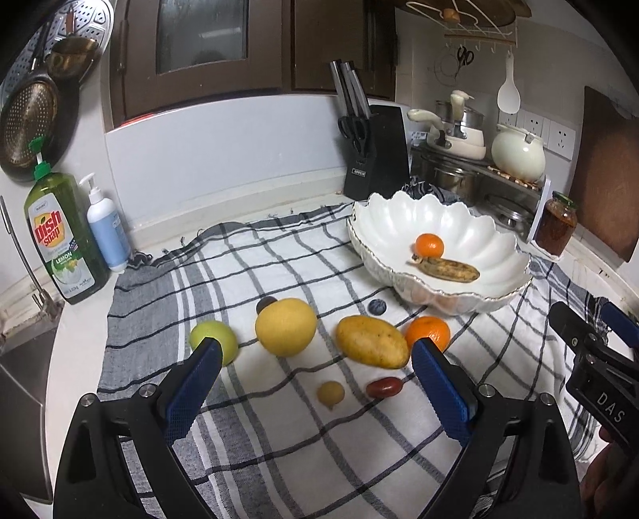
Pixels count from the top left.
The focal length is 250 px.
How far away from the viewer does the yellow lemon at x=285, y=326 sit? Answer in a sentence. I'd estimate 8.5 inches.
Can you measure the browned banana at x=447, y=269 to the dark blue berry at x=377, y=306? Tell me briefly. roughly 4.7 inches
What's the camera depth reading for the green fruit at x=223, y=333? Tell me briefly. Around 8.4 inches.
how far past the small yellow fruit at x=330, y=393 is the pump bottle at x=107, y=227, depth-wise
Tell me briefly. Around 4.2 inches deeper.
